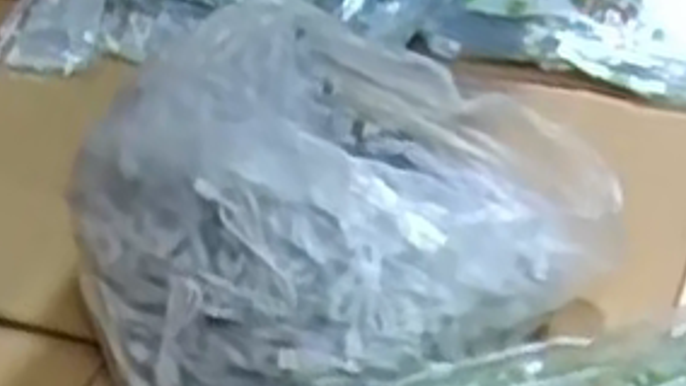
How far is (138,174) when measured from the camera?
3.119ft

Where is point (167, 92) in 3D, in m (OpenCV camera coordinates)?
(-0.114, -0.065, 0.998)

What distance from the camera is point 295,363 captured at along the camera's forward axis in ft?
2.965

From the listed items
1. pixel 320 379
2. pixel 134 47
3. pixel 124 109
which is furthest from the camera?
pixel 134 47

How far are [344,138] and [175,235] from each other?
19.4cm

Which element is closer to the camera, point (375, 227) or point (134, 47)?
point (375, 227)

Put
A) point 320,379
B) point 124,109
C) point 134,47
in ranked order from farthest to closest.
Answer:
point 134,47, point 124,109, point 320,379

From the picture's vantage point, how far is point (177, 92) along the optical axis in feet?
3.259

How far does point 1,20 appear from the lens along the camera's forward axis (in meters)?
1.465

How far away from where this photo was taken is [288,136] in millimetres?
905

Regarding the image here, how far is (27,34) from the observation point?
1.453 meters

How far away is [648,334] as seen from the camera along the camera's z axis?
871mm

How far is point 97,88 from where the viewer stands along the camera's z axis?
135.2 cm

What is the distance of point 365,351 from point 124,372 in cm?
15.5

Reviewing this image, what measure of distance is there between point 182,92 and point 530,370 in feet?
0.980

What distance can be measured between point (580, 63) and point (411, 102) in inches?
13.05

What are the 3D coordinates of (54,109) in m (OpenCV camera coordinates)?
(-0.249, -0.072, 1.315)

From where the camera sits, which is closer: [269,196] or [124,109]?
[269,196]

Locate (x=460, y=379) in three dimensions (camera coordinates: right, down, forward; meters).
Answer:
(0.064, 0.102, 0.841)

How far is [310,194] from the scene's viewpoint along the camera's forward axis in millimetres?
905

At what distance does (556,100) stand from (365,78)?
30.5 centimetres

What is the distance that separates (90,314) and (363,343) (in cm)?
21.4
